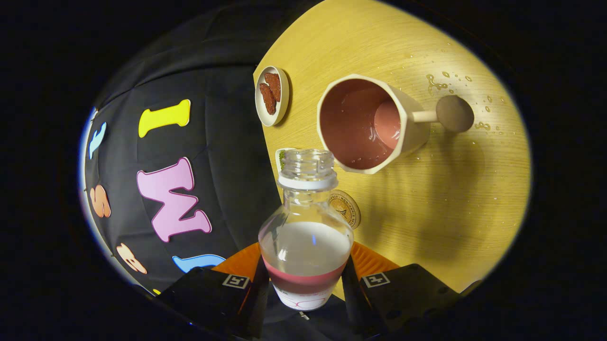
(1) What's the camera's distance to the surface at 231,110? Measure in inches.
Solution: 22.9 in
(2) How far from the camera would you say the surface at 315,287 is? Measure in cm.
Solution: 8.2 cm
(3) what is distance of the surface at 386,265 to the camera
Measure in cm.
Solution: 8.1 cm
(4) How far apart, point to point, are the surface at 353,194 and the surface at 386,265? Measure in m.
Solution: 0.194 m
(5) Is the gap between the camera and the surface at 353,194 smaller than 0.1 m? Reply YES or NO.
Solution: NO
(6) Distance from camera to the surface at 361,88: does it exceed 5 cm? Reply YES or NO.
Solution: YES
